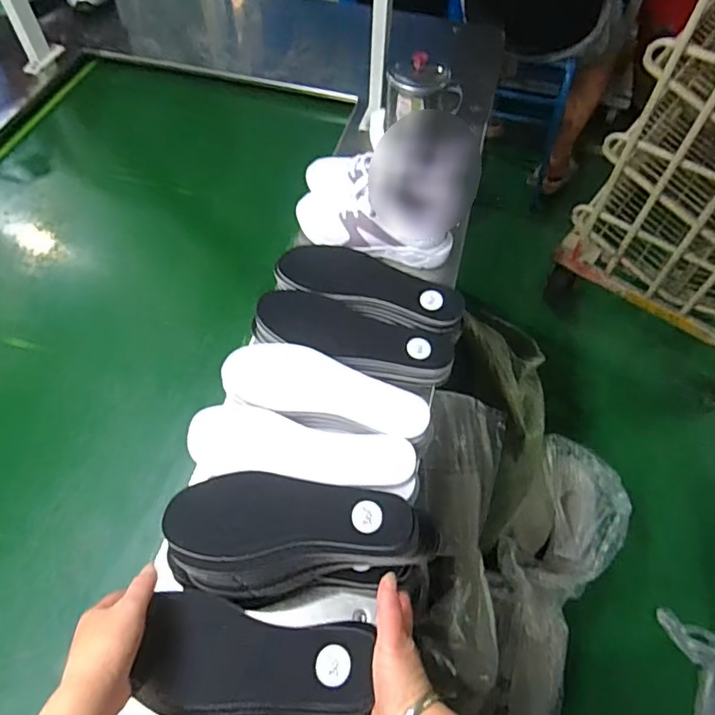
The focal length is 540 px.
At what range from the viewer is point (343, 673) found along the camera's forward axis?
0.44 metres

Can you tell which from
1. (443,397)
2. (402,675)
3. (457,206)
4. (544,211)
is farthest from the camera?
(544,211)

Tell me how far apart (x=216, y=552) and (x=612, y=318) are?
5.937ft

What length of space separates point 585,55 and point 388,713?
1.76m

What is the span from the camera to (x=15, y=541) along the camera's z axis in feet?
1.91

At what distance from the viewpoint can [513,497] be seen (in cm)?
111.5

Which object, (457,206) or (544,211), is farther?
(544,211)

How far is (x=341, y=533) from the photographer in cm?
50.4

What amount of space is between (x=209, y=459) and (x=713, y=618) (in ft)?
4.56

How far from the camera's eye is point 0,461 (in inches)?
24.38

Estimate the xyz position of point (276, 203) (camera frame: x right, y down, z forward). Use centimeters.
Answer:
(-13.8, -26.3, 91.4)

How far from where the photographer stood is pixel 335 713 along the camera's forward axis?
44.2 centimetres

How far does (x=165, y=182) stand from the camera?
91.3 centimetres

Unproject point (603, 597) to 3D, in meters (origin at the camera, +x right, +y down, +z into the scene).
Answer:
(0.573, 0.557, 1.285)

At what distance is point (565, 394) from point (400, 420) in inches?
47.78

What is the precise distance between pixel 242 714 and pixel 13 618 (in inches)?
10.76

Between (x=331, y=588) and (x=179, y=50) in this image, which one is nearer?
(x=331, y=588)

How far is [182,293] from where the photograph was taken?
778 mm

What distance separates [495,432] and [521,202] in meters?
1.25

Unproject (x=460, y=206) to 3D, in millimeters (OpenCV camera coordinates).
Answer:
(144, -210, 750)

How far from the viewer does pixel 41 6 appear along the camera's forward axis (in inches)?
44.97

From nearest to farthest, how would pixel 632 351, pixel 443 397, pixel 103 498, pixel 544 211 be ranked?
pixel 103 498
pixel 443 397
pixel 632 351
pixel 544 211

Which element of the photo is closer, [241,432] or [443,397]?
[241,432]
